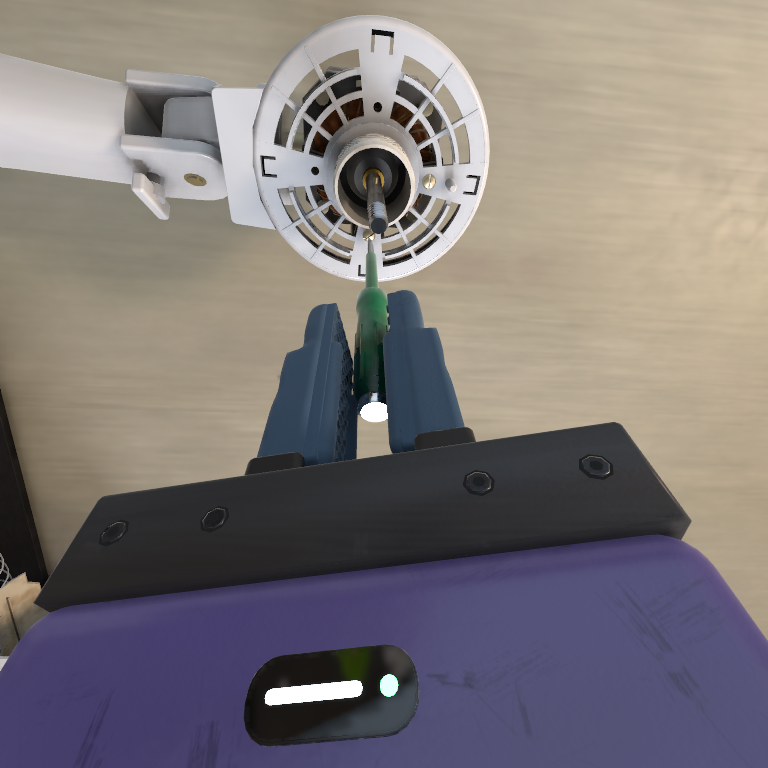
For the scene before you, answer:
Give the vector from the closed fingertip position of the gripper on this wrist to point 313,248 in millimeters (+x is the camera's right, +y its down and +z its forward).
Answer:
(-36, -60, 83)

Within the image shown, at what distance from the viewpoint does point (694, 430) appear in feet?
1.491

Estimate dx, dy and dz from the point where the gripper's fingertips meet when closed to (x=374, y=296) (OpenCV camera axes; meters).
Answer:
(0.002, -0.017, 0.017)

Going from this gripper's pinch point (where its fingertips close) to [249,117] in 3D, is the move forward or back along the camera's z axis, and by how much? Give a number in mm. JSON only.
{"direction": "forward", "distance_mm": 38}

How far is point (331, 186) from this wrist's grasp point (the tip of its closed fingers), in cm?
10.5

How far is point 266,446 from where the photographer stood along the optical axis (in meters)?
0.090

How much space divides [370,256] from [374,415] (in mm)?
106

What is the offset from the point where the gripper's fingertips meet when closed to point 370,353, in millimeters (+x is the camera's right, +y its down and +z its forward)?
(1, 10, -11)

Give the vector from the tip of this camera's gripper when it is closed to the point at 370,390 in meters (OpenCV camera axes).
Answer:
(0.001, 0.023, -0.022)

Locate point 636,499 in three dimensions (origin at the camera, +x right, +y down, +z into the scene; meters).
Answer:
(0.035, 0.016, 0.055)

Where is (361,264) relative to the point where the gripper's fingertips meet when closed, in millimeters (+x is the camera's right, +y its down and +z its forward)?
(-8, -53, 91)

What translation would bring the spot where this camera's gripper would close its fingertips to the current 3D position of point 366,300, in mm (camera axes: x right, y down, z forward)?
(-2, -15, 16)

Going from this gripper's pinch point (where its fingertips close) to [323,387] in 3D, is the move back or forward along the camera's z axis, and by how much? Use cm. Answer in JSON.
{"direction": "back", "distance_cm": 4.7}

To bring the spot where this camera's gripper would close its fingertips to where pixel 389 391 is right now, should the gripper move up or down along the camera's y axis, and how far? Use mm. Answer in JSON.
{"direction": "down", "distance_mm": 23}

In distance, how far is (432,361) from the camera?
0.105 meters

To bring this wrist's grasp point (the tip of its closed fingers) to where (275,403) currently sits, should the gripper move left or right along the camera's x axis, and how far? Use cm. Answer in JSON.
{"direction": "left", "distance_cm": 2.2}

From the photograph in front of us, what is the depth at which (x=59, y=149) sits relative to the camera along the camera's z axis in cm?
21.5

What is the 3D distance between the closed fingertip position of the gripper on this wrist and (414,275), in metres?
0.238
